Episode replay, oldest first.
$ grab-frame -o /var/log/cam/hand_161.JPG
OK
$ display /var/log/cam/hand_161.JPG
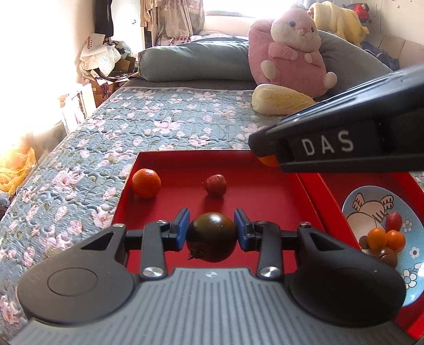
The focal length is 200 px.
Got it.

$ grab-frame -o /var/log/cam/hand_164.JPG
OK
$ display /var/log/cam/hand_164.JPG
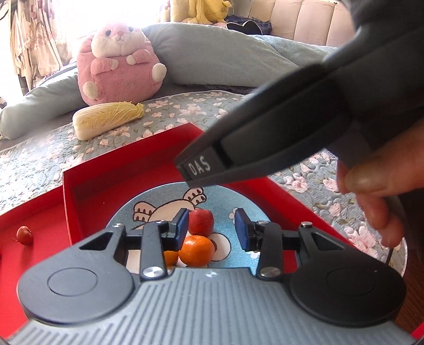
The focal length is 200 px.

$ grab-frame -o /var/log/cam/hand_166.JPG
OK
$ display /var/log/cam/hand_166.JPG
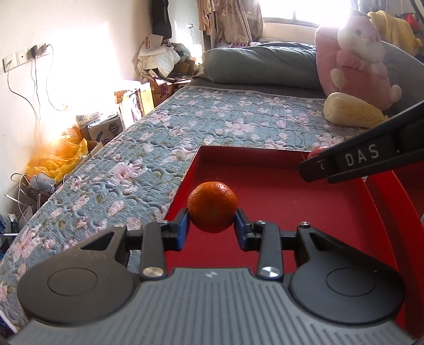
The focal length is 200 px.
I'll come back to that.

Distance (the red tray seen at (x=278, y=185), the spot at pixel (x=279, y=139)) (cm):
14.3
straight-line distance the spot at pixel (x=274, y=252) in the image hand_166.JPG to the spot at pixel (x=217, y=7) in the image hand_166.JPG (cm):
241.1
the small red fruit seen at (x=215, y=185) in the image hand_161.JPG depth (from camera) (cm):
26.7
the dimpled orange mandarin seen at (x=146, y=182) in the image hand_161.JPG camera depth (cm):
25.6
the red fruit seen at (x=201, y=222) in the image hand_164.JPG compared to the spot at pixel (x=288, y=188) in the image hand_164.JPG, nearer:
red fruit seen at (x=201, y=222) in the image hand_164.JPG
